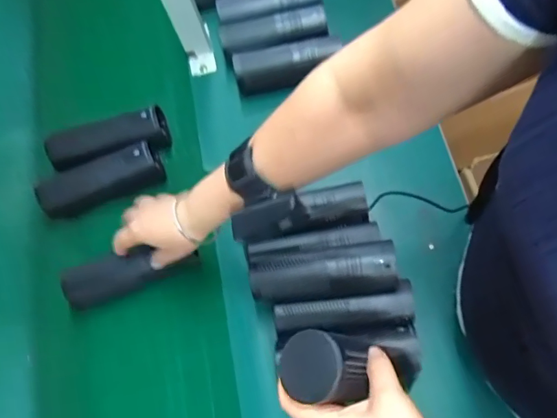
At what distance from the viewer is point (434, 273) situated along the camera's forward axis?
58.7 cm

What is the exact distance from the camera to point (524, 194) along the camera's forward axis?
0.24 metres

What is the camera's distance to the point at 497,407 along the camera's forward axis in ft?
1.75

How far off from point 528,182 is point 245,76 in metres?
0.53

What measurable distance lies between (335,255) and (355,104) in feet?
0.64

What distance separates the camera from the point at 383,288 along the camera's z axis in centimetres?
50.4

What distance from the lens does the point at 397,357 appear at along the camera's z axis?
1.610 ft

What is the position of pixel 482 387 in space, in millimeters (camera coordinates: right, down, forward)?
(266, 231, 550)

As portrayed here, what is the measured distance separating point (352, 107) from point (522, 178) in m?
0.16

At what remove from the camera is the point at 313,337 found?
340mm

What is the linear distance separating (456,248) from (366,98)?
30.6cm

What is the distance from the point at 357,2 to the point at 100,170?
2.652ft

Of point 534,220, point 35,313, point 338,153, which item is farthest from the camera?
point 35,313

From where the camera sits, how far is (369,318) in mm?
516

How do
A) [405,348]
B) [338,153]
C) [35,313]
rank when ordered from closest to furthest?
[338,153] < [405,348] < [35,313]

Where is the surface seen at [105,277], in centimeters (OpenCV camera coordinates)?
(-21.2, 8.7, 59.5)

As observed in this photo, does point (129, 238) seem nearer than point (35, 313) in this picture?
Yes

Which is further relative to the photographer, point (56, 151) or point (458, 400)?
point (56, 151)

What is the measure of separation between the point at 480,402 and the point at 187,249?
16.19 inches

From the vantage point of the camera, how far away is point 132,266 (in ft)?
1.98

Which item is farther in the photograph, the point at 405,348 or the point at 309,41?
the point at 309,41

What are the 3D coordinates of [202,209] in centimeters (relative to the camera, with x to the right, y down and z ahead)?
(-7.3, 0.2, 46.9)

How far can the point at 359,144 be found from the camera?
0.39 meters
